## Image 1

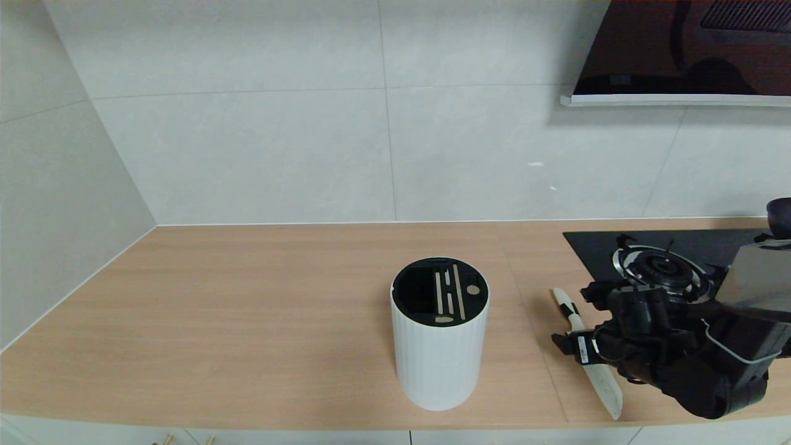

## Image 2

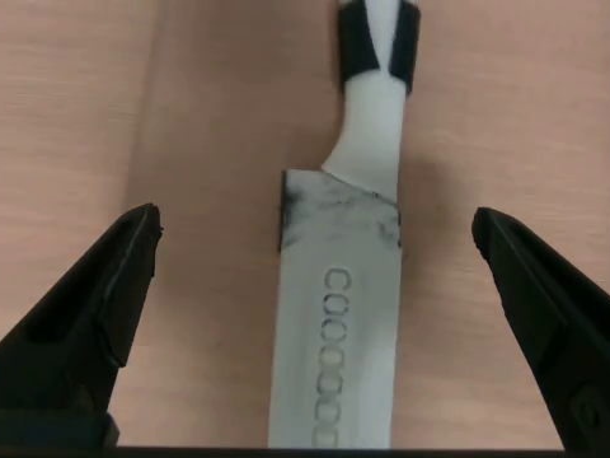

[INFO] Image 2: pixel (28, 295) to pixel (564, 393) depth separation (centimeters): 8.0
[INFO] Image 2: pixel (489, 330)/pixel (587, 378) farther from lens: pixel (489, 330)
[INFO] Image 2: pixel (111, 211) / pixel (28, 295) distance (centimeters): 4.8
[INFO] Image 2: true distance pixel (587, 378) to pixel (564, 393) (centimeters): 0.9
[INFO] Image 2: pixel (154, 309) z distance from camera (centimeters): 16.5
